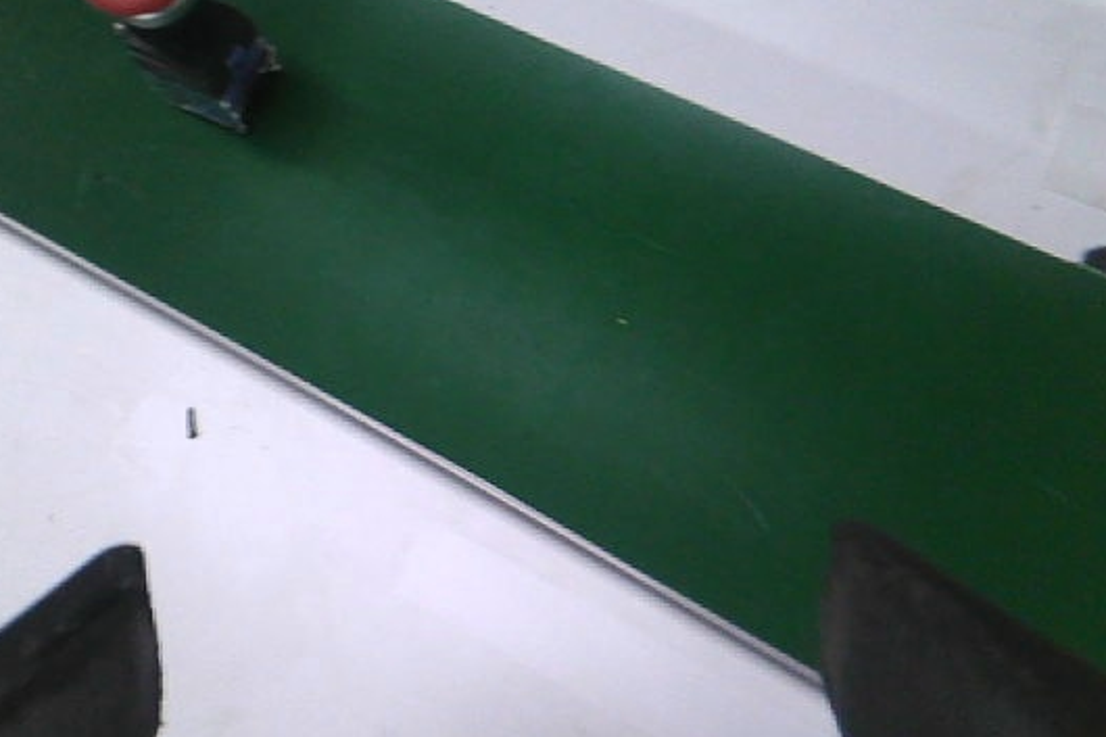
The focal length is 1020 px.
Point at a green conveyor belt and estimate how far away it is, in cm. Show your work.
Location: (687, 335)
Endpoints: (420, 441), (581, 60)
Size in pixels = sqrt((581 - 420)^2 + (441 - 60)^2) = 414 px
Physical size: about 14.4 cm
Depth = focal length * physical size / size in pixels = 1020 * 14.4 / 414 = 35.5 cm
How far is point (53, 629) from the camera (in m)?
0.092
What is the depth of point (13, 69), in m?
0.391
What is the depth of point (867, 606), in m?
0.102
